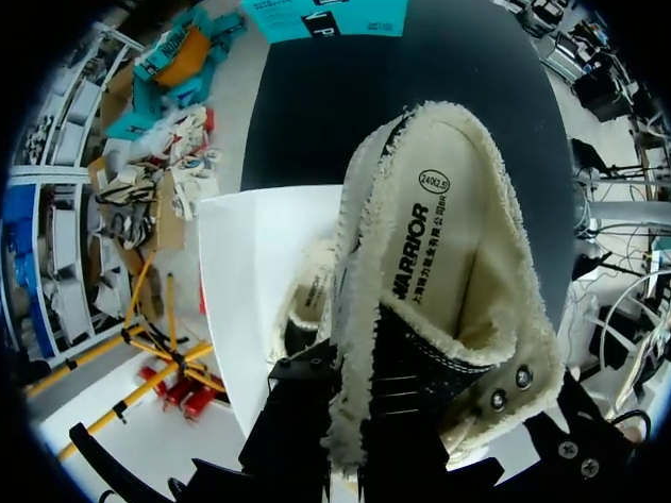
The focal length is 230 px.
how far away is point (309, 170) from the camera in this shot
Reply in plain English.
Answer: Relative to the camera, point (309, 170) sits at a depth of 0.337 meters.
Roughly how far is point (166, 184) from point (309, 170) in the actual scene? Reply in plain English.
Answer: The direct distance between point (166, 184) and point (309, 170) works out to 1.279 meters.
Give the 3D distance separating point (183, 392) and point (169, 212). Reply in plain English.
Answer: In the real scene, point (183, 392) and point (169, 212) are separated by 1.201 meters, point to point.
